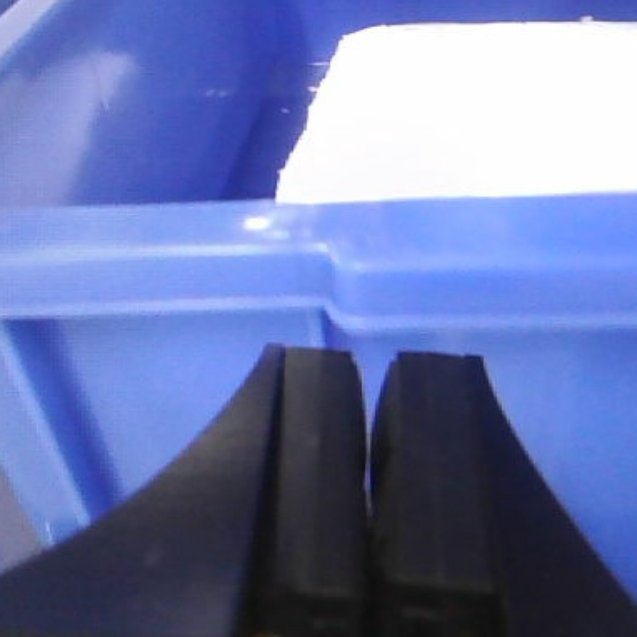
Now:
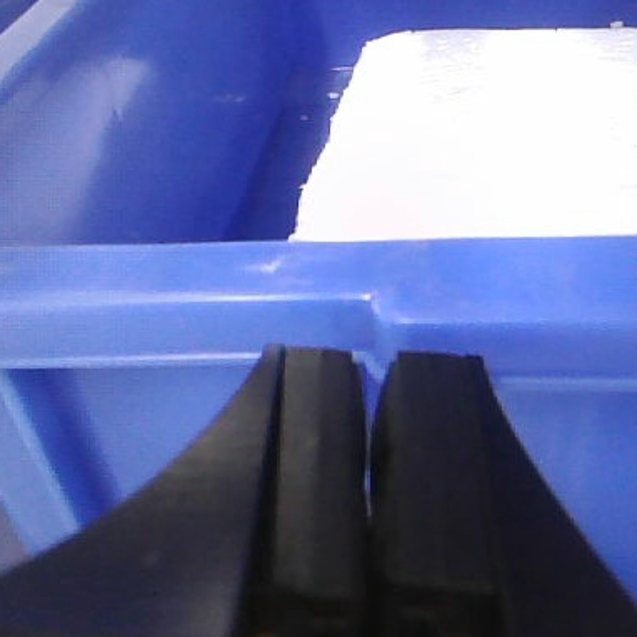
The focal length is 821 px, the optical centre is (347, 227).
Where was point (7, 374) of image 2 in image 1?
[4, 324]
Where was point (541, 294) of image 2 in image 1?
[483, 242]
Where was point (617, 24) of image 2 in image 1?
[586, 18]
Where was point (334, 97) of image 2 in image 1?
[313, 90]
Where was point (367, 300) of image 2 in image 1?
[328, 251]
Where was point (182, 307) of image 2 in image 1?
[164, 259]
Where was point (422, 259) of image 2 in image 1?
[380, 215]
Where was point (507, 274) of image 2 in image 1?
[455, 226]
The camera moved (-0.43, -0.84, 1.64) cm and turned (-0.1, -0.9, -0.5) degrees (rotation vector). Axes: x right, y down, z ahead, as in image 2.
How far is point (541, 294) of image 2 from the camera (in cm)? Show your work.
Same point in image 1: (483, 242)
Lens distortion: small
Corrected for the turn = (483, 242) rotated by (0.1, 0.9, 0.5) degrees = (496, 242)
Disparity in y = 242 - 294 = -52 px
Pixels from centre = 242 - 227 = 15 px
Depth = (focal length * move down - pixels from centre * move ahead) / disparity = (821 * (-0.84) - 15 * 1.64) / (-52) = (-689.64 - 24.6) / (-52) = -714.24 / (-52) = 13.7 cm
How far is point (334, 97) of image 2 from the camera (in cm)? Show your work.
Same point in image 1: (313, 90)
Lens distortion: small
Corrected for the turn = (313, 90) rotated by (0.1, 0.9, 0.5) degrees = (327, 88)
Disparity in y = 88 - 97 = -9 px, too small to triangulate
Estimated depth ≈ 56.5 cm
